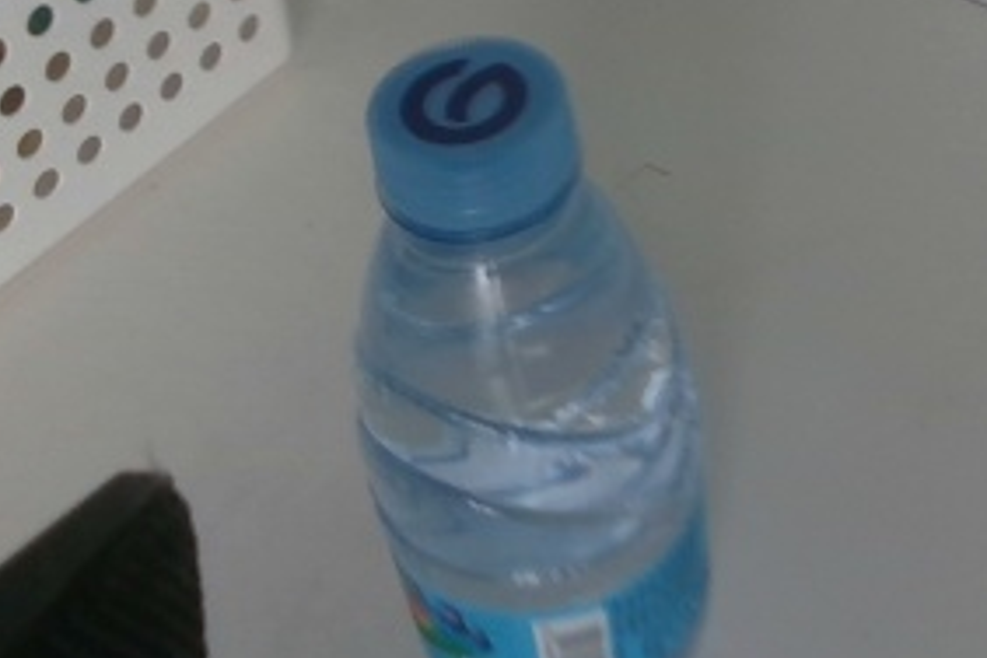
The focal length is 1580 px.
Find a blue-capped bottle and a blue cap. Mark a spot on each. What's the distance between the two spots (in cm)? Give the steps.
Blue-capped bottle: at (523, 369), depth ~ 25.0 cm
Blue cap: at (474, 141), depth ~ 23.1 cm
Difference across the image ~ 3.6 cm
Depth difference = 25.0 - 23.1 = 1.9 cm
Straight-line distance = sqrt(difference across the image**2 + depth difference**2) = sqrt(3.6**2 + 1.9**2) = 4.1 cm
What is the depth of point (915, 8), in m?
0.505
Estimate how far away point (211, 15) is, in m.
0.468
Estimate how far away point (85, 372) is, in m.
0.430
